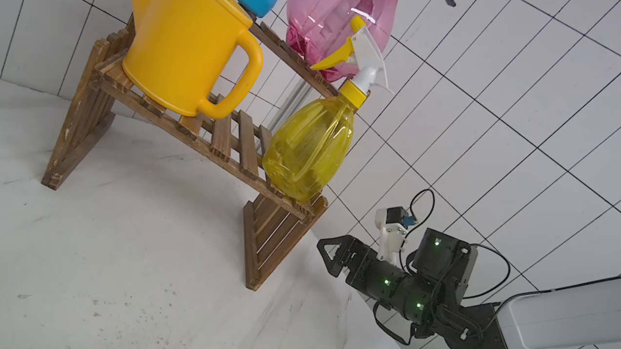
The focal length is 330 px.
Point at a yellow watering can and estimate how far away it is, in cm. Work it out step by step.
Location: (192, 23)
Edges: (135, 23), (251, 25)
Span in the image = √((251 - 135)² + (25 - 23)²) = 116 px
True span ≈ 11.6 cm
Distance = focal length · true span / span in the image = 330 · 11.6 / 116 = 33.0 cm
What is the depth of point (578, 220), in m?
0.567
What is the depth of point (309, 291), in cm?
60.1
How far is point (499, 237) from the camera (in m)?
0.628
